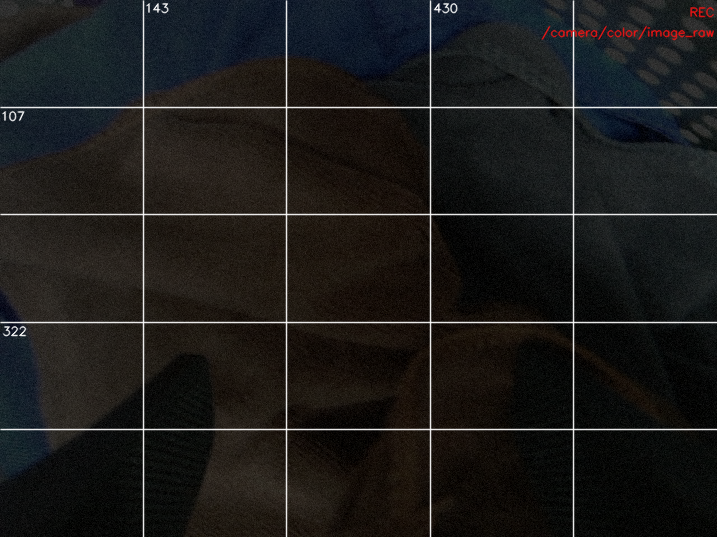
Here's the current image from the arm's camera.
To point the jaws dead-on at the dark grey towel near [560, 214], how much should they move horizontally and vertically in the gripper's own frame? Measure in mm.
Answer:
56 mm to the right, 27 mm up
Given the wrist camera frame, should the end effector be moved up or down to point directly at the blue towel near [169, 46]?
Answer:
up
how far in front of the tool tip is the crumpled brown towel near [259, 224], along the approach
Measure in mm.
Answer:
roughly 19 mm
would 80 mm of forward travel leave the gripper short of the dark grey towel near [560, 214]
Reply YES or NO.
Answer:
NO
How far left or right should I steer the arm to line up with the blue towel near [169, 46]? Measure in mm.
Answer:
59 mm to the left
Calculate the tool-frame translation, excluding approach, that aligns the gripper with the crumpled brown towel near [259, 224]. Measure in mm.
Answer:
22 mm to the left, 32 mm up
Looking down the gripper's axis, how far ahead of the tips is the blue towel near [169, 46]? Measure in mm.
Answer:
roughly 90 mm
